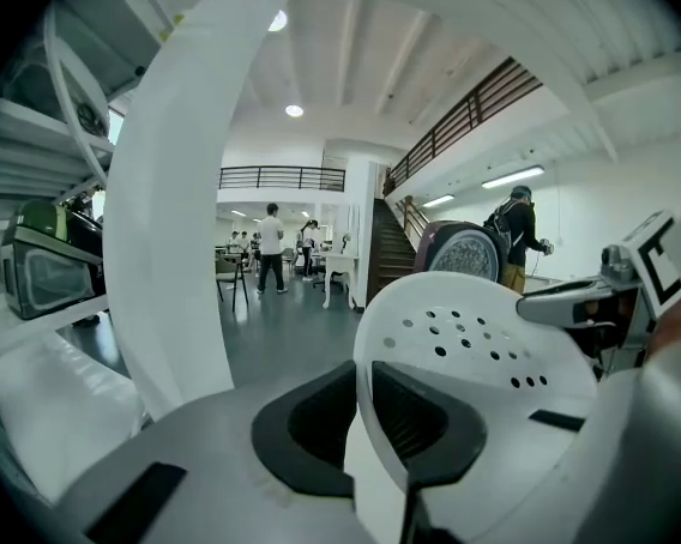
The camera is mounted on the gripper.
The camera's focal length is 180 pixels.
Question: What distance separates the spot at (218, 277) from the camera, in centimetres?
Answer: 222.4 cm

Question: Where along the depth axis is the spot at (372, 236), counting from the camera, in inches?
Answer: 89.9 in

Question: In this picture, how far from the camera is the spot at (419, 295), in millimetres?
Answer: 155 mm

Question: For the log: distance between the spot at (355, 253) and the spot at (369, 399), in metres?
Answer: 2.537 m

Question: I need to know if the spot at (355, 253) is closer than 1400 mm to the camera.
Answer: No

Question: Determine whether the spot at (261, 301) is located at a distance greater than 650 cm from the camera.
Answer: No

